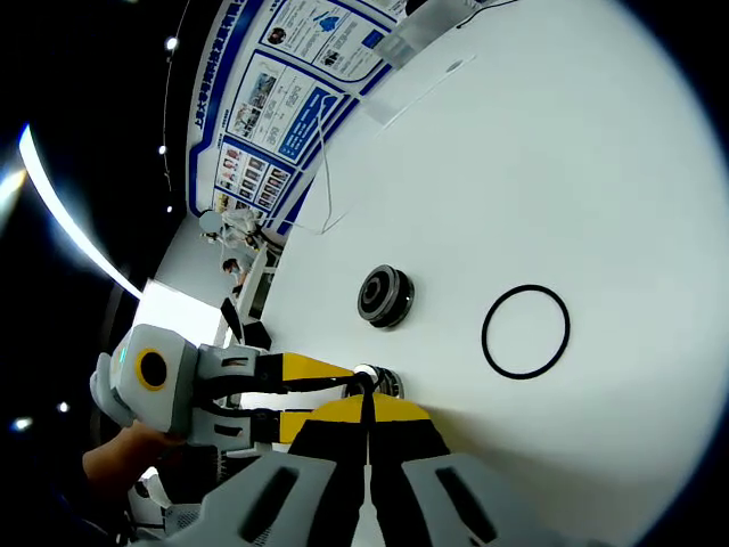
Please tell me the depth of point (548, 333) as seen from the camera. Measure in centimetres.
7.9 centimetres
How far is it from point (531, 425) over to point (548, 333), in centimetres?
3.9 centimetres
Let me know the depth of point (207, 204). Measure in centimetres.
328.8 centimetres
